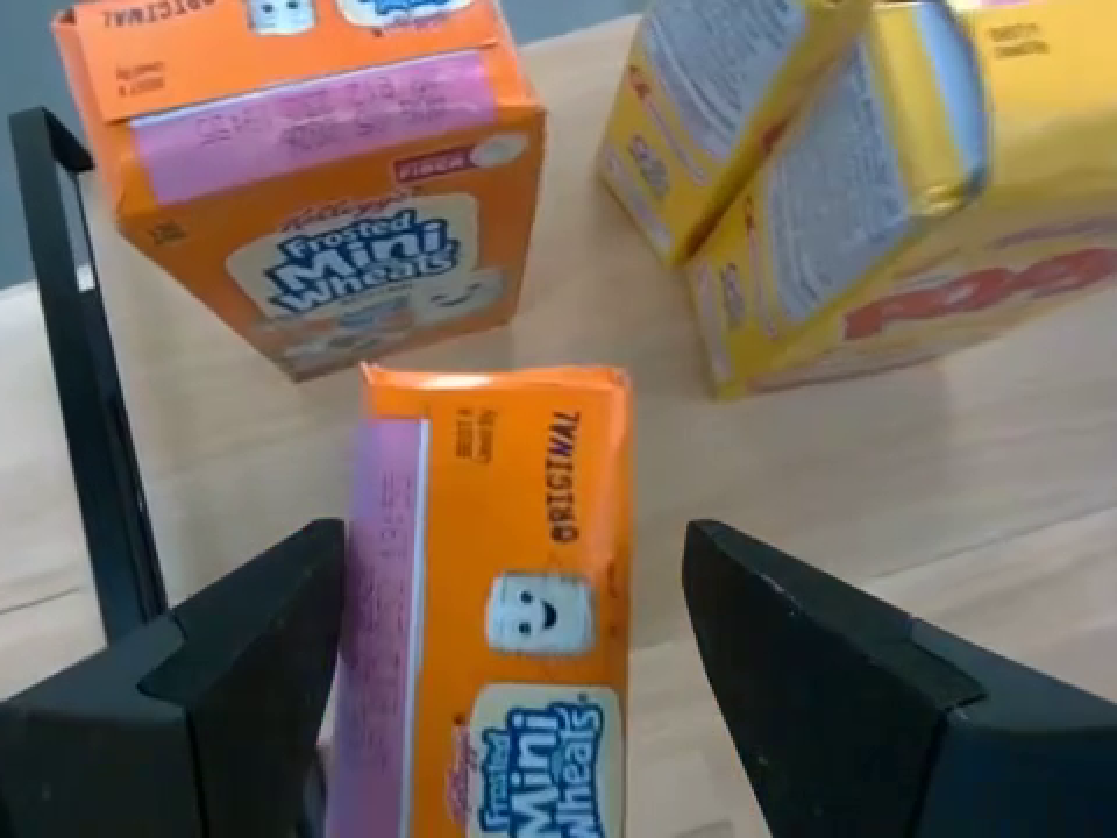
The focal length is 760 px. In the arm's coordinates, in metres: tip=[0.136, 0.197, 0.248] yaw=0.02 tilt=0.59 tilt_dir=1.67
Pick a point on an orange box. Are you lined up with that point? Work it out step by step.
Orange box: at (494, 629)
Going straight down, the gripper lands at: (525, 556)
Gap right in the image ≈ -0.004 m
Gap up in the image ≈ -0.010 m
Image right, in the arm's axes = (cos(yaw), sin(yaw)) = (cos(0.02), sin(0.02)) = (1.000, 0.020)
Image up, in the arm's axes = (-sin(yaw), cos(yaw)) = (-0.020, 1.000)
Move = gap right × image right + gap up × image up = -0.004 × (1.000, 0.020) + (-0.010) × (-0.020, 1.000) = (-0.004, -0.010) m
New position = tip + move = (0.136, 0.197) + (-0.004, -0.010) = (0.132, 0.187) m
Distance to move = √((-0.004)² + (-0.010)²) = 0.011 m
Lined up (within 0.02 m)? 0.011 < 0.02, so yes
